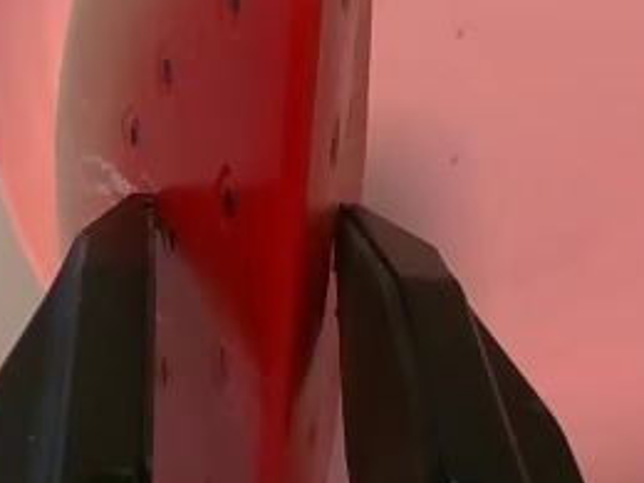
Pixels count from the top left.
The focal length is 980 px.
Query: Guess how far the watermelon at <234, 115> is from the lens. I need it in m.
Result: 0.110 m
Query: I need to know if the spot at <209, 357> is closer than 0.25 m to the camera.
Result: yes
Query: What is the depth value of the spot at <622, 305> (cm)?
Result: 17.6 cm
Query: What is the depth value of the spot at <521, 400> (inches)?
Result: 3.8 in
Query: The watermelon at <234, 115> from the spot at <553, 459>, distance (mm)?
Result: 49 mm
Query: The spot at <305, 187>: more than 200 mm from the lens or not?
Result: no
